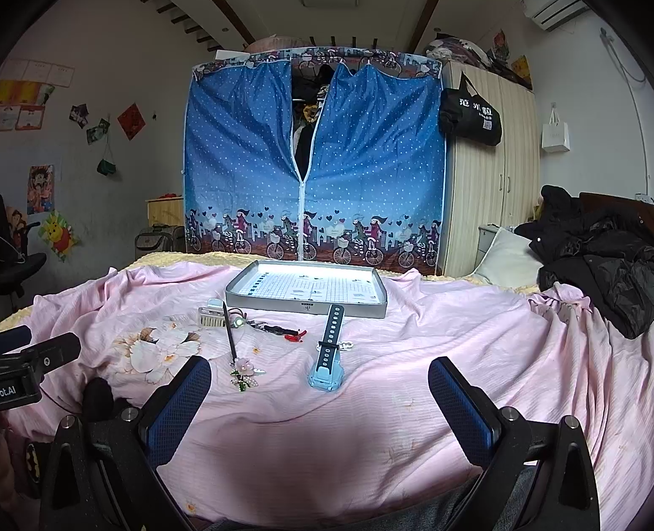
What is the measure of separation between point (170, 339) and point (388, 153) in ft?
4.19

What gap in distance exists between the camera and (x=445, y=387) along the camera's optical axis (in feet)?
0.28

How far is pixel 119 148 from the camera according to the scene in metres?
1.73

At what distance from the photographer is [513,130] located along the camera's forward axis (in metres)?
1.15

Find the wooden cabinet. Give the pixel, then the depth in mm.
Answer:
(492, 180), 1259 mm

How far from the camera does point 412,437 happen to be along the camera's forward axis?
21.1cm

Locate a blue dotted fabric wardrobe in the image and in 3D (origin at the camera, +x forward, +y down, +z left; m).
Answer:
(316, 168), at (1.314, -0.517, 0.055)

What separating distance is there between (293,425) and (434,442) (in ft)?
0.48

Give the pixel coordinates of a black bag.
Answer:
[472, 113]

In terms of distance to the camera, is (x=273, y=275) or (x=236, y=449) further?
(x=273, y=275)

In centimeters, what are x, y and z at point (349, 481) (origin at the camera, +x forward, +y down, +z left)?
(16.9, 18.9, -2.2)

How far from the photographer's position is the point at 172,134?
7.885ft

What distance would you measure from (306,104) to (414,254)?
1.04 m

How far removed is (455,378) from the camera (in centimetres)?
8.2

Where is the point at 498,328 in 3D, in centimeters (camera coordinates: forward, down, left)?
(40.4, 11.3, -32.9)

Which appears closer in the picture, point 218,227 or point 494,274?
point 494,274

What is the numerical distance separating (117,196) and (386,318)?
2.63 meters

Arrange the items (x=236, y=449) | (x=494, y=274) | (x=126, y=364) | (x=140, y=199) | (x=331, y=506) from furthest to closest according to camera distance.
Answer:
(x=140, y=199) → (x=494, y=274) → (x=126, y=364) → (x=236, y=449) → (x=331, y=506)

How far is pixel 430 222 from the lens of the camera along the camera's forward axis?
52.83 inches

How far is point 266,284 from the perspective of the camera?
0.65 m
